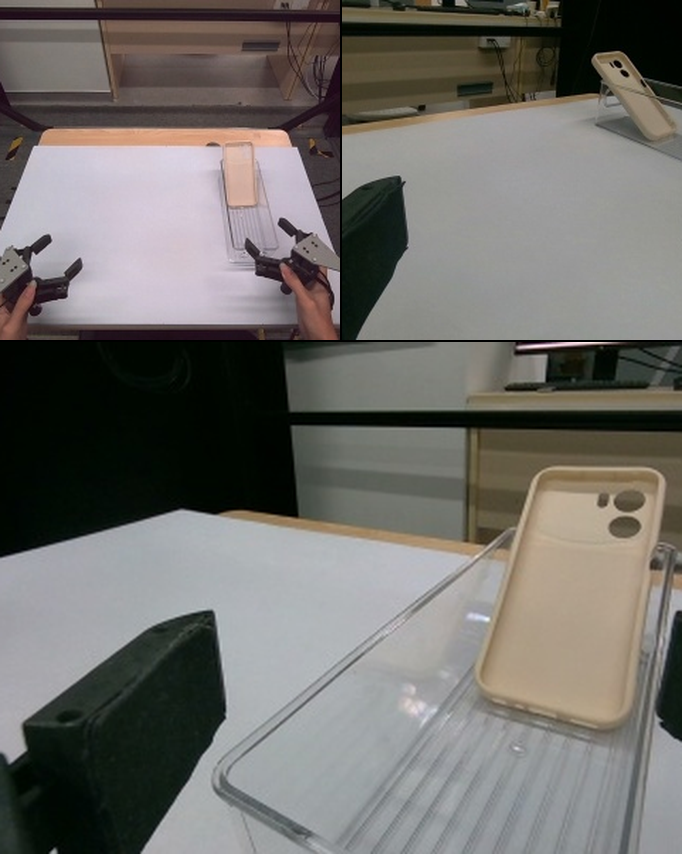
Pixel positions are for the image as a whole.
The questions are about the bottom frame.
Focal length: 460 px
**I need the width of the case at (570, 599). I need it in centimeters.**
Probably around 7.8 cm.

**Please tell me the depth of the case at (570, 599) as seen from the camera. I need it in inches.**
Close to 10.5 in.

